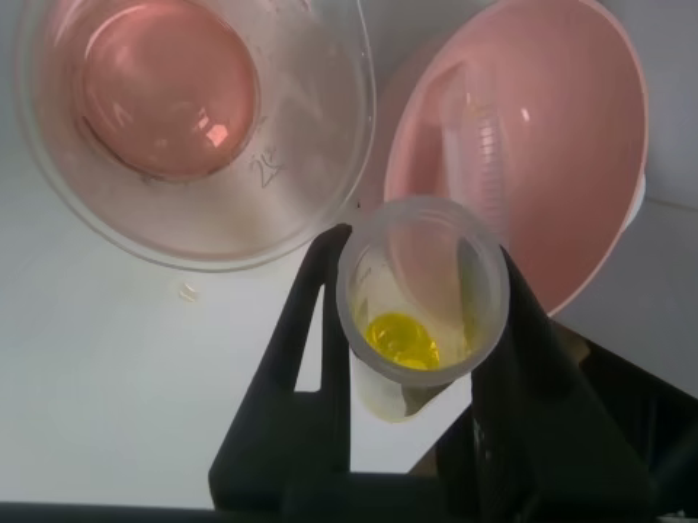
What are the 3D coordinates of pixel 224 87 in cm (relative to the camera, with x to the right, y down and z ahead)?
(-5.3, -7.4, 20.3)

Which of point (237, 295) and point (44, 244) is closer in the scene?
point (44, 244)

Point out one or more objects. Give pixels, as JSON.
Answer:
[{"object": "beaker", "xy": [195, 124]}, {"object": "clear tube", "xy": [477, 146]}]

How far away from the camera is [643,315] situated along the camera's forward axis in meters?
0.548

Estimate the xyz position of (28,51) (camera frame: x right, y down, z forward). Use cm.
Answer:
(-11.5, -7.6, 17.3)

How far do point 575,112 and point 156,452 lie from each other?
0.920 ft

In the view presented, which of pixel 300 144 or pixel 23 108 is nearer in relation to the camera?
pixel 23 108

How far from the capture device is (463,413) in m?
0.352

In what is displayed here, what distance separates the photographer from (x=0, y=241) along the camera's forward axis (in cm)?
18.9

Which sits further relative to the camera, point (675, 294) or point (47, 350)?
point (675, 294)

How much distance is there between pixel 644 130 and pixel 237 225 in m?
0.201

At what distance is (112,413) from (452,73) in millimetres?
235

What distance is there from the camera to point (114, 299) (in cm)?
21.5

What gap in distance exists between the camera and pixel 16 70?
0.174 meters

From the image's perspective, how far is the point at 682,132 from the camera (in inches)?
11.82

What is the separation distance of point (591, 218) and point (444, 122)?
0.306 ft

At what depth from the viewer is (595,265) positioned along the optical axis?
238mm

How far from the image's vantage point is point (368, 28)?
0.223 m
